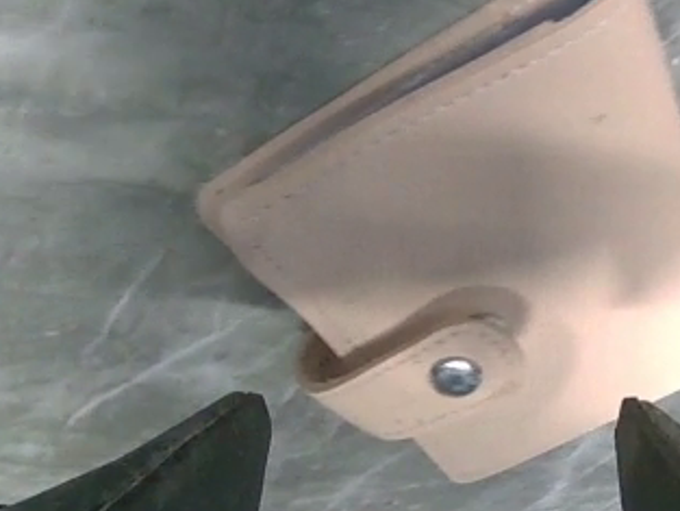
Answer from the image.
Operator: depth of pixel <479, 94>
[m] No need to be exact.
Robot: roughly 0.13 m
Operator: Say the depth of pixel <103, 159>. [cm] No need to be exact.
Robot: roughly 14 cm
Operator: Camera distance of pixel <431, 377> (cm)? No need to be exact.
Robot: roughly 15 cm
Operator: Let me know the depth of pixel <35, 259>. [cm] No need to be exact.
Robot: roughly 15 cm
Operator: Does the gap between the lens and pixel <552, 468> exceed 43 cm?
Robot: nope
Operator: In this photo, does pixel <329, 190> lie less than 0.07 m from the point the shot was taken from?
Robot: nope
